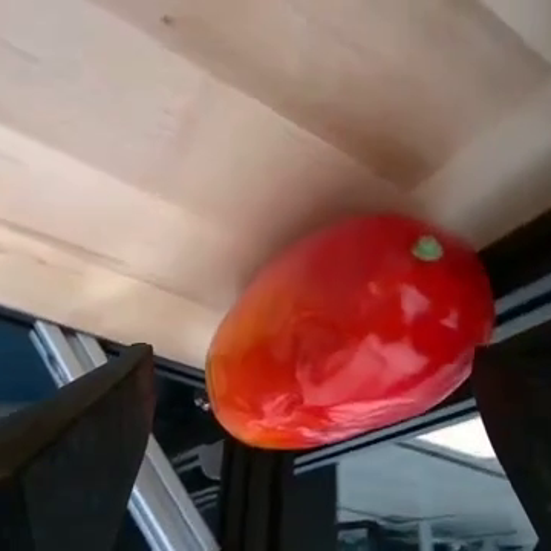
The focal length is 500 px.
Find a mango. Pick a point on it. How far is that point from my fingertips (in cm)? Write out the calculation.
Where the fingertips would meet: at (322, 362), depth: about 10.9 cm
Mango: at (349, 329), depth: about 12.4 cm
Ahead = object depth - fingertip depth = 12.4 - 10.9 = 1.5 cm
Right of the fingertips: about 0.8 cm
Down from the fingertips: about -0.6 cm
Total distance = sqrt(ahead^2 + right^2 + down^2) = sqrt(1.5^2 + 0.8^2 + (-0.6)^2) = 1.8 cm
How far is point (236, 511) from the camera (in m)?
0.221
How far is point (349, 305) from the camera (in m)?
0.124
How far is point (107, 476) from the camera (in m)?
0.081
